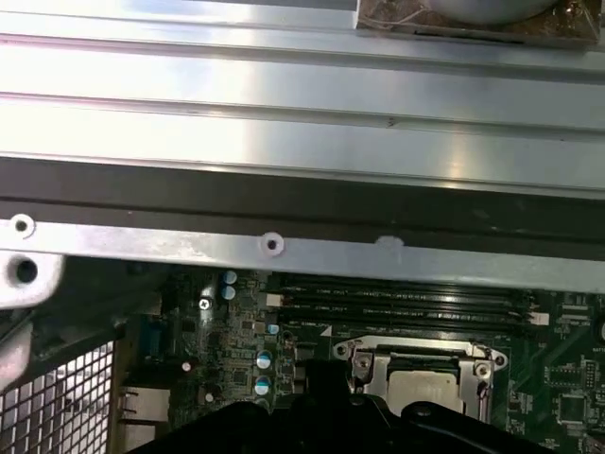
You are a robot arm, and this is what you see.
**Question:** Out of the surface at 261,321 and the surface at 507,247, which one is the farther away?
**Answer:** The surface at 261,321.

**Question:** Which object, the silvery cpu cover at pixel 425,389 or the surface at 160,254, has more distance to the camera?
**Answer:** The silvery cpu cover at pixel 425,389.

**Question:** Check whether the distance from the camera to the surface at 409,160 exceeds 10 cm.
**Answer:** Yes.

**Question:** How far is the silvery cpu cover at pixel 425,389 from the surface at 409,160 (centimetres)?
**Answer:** 14.3 cm.

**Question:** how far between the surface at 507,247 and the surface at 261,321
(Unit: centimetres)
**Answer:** 16.7 cm.

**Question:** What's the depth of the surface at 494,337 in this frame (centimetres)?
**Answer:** 22.0 cm.

